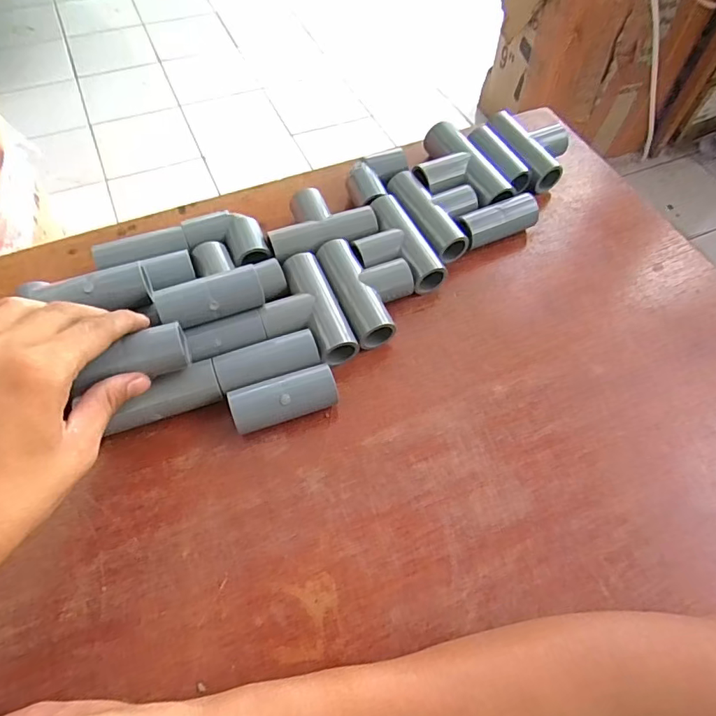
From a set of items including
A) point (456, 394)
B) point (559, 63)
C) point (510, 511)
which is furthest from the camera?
point (559, 63)

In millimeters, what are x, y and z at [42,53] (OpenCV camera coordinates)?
(-1152, -1111, 1806)

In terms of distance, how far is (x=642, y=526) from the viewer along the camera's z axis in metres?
0.31

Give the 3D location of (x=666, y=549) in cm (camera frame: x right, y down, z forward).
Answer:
(18.8, 11.7, 30.2)

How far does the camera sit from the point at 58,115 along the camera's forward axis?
1.61 meters

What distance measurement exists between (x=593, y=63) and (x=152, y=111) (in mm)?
1361

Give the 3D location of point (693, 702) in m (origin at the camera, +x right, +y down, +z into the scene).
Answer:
(0.136, 0.139, 0.200)

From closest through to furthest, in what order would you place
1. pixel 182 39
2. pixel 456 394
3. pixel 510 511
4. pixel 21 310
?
1. pixel 21 310
2. pixel 510 511
3. pixel 456 394
4. pixel 182 39

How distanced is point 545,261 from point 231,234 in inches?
10.27

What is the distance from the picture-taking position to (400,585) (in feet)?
0.94

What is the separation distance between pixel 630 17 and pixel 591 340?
122.8 centimetres

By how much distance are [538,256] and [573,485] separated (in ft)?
0.65

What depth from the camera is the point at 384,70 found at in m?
1.84

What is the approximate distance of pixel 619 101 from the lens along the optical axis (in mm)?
1374

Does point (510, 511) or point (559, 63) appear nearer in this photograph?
point (510, 511)

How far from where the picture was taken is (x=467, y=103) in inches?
67.81

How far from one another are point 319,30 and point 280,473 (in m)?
2.10

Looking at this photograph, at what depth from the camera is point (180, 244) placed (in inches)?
15.02

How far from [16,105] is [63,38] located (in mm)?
420

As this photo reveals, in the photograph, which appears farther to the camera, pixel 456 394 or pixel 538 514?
pixel 456 394

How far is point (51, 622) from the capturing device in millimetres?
270

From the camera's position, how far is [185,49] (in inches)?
73.08

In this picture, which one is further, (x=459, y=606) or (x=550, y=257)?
(x=550, y=257)
